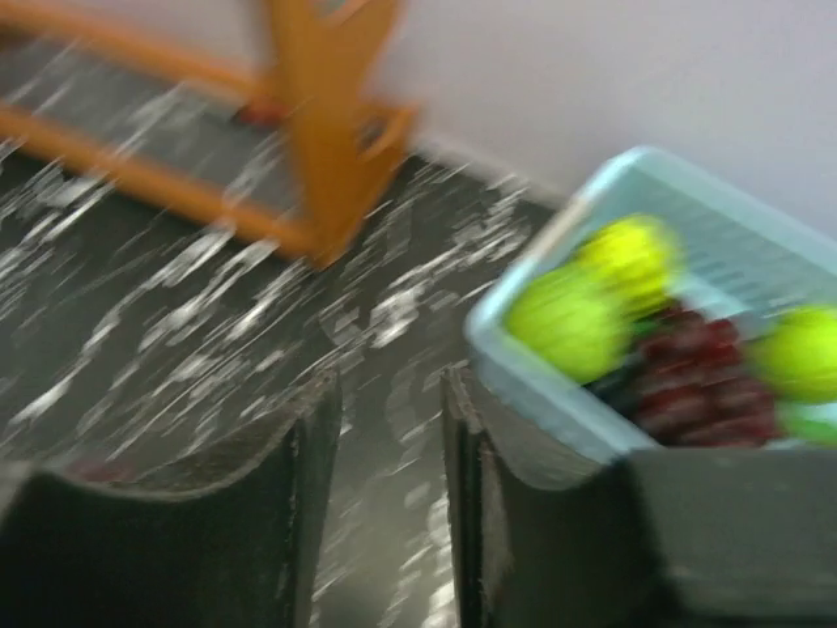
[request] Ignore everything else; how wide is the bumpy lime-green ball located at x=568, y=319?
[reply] 7 cm
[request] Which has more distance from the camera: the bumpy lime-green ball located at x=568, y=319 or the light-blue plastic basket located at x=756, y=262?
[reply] the light-blue plastic basket
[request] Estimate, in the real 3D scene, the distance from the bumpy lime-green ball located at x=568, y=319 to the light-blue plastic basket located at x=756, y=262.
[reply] 20 cm
